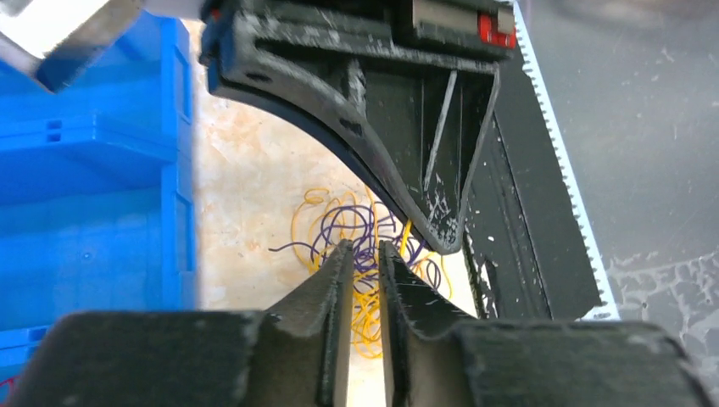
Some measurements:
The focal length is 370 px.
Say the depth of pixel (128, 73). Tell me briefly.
Measured from the camera, pixel (128, 73) is 40.9 cm away.
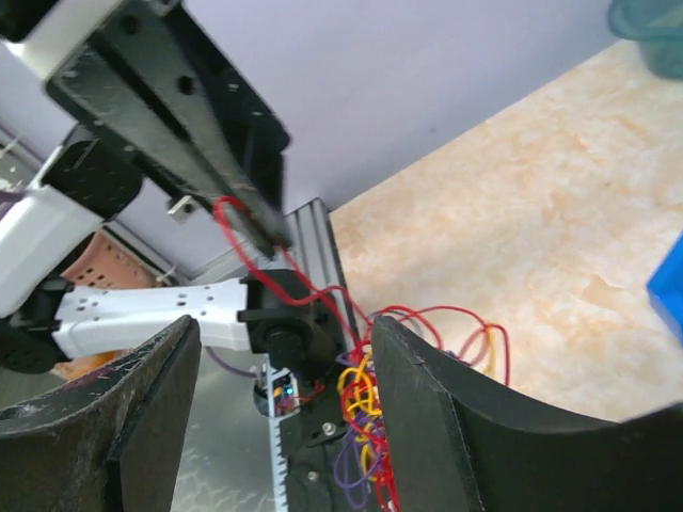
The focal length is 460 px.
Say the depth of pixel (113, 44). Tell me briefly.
Measured from the camera, pixel (113, 44) is 18.4 cm away.
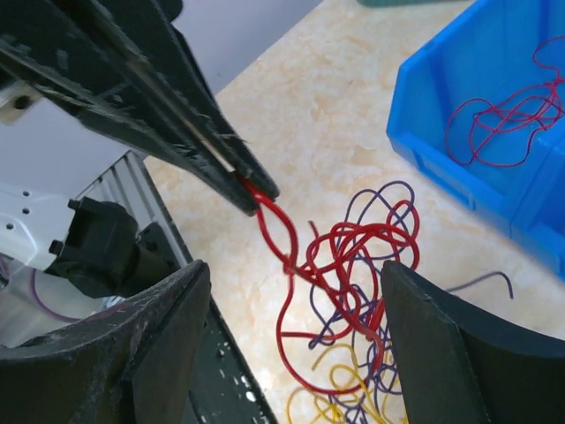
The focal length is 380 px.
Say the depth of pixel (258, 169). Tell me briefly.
Measured from the camera, pixel (258, 169) is 12.2 cm away.
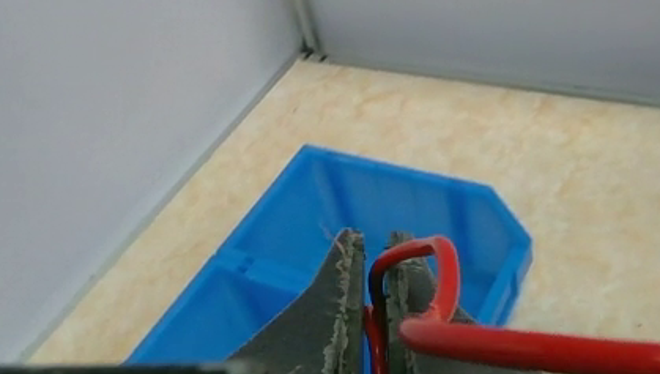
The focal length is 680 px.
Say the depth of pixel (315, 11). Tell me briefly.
Measured from the camera, pixel (315, 11) is 103.9 cm away.
